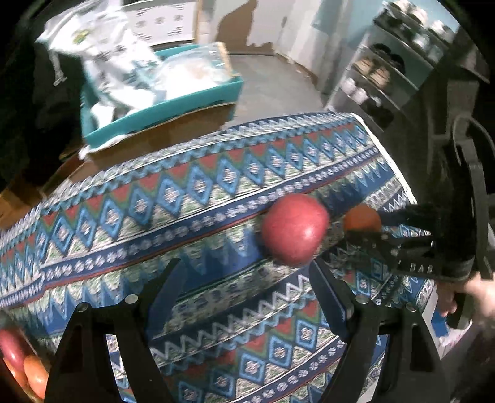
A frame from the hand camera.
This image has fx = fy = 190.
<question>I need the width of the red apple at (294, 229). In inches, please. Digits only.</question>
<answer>3</answer>
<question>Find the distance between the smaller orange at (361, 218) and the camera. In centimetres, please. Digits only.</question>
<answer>17</answer>
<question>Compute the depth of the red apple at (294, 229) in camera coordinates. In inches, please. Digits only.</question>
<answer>6</answer>
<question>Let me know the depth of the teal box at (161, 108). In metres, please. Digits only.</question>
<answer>0.29</answer>
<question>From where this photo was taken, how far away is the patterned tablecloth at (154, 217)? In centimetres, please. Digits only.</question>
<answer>19</answer>
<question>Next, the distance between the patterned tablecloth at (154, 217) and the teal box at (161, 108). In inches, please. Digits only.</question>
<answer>9</answer>
